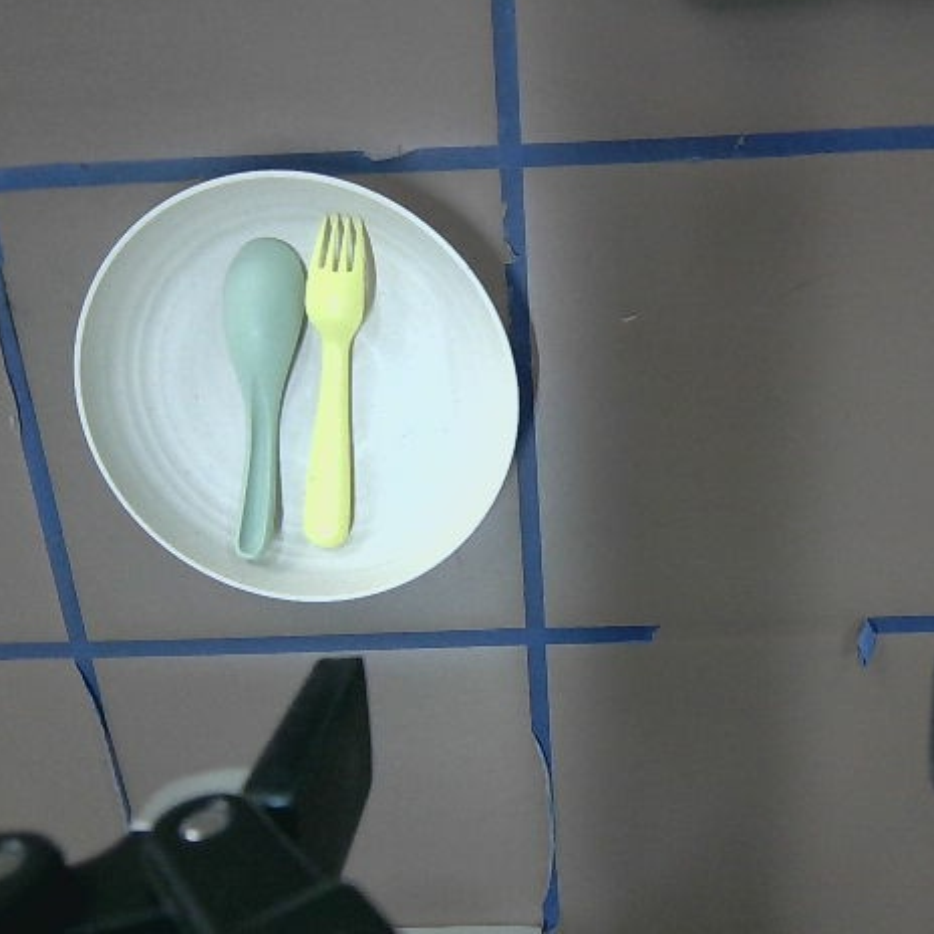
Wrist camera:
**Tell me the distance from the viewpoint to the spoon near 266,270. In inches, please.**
16.5 in.

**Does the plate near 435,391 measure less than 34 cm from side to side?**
yes

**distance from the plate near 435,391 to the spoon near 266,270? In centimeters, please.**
It comes to 9.2 cm.

